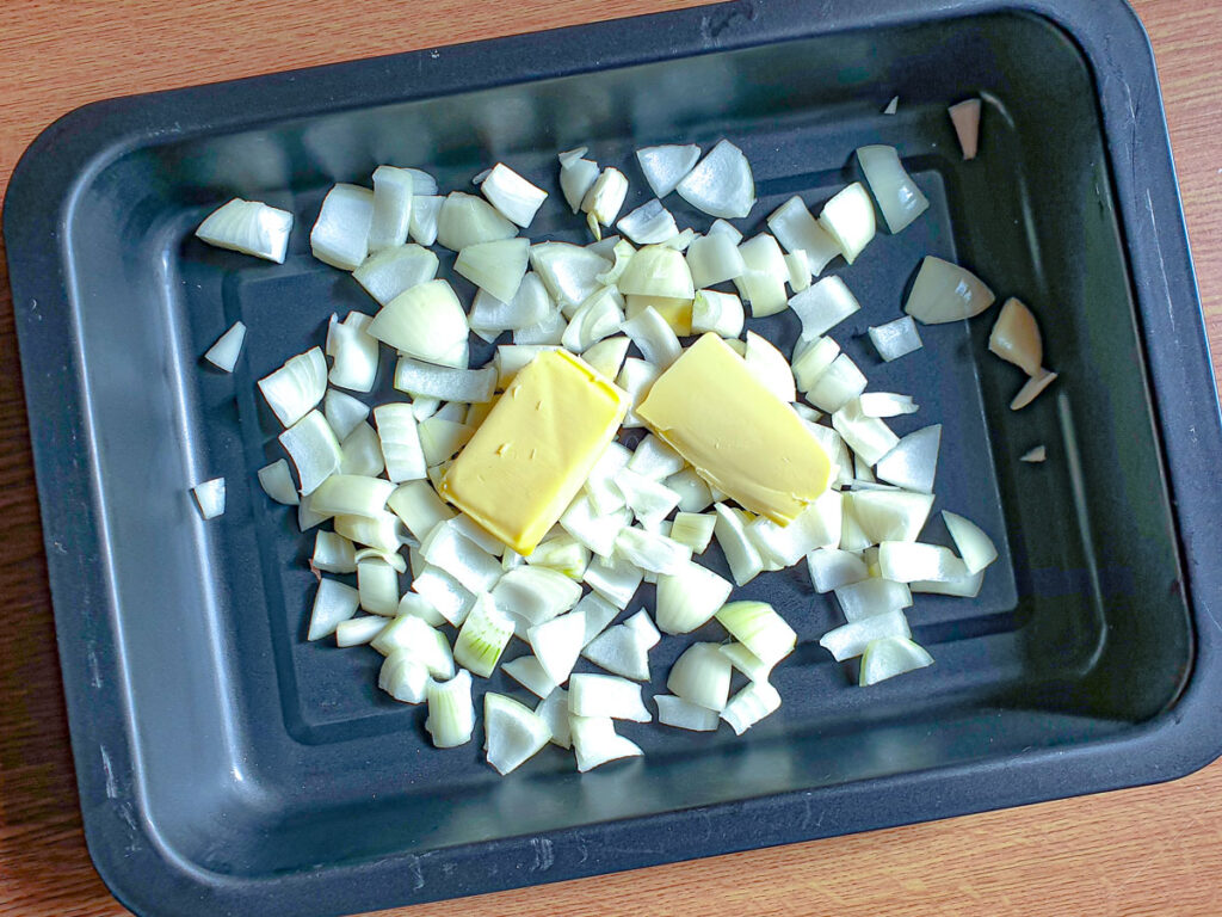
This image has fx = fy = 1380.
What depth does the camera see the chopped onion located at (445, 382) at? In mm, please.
436

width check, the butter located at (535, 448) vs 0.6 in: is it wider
Yes

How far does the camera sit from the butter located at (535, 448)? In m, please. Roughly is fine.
0.42

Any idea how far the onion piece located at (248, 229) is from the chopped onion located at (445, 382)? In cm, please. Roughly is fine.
8

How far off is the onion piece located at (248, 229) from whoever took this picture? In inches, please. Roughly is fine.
17

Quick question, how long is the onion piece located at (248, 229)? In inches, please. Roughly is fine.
1

